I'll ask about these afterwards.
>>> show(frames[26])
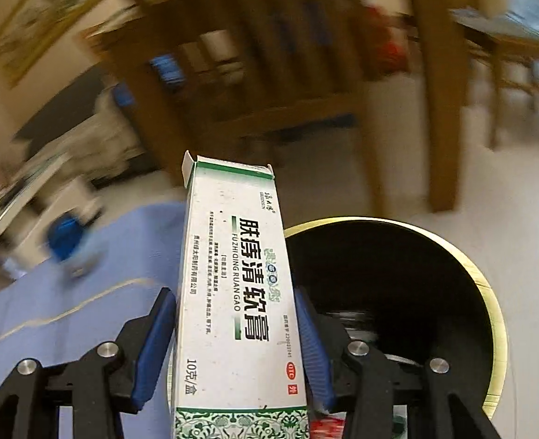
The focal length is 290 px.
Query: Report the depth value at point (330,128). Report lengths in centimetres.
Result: 128.8 cm
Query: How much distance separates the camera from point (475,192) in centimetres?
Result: 73.6 cm
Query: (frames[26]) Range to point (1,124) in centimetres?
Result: 227.5 cm
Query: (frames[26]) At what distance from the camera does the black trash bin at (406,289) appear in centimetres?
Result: 24.5 cm
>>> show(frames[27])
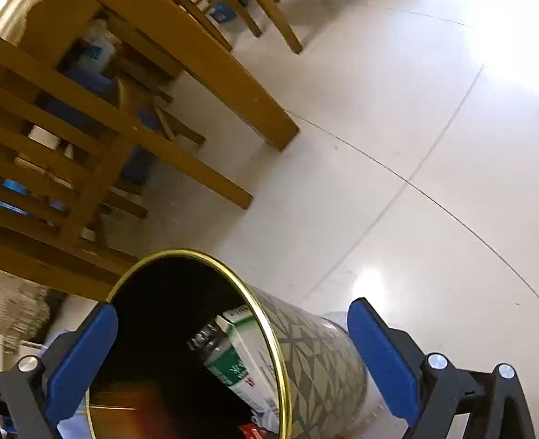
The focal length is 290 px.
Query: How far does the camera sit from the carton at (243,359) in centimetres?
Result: 27.2 cm
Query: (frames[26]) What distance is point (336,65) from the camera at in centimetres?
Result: 50.5 cm
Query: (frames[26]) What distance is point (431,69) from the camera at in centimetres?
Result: 48.2 cm
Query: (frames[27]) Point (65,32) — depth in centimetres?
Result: 34.9 cm
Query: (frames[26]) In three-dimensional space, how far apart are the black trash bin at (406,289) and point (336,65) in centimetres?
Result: 45.2 cm
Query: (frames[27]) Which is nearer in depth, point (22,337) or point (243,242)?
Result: point (243,242)
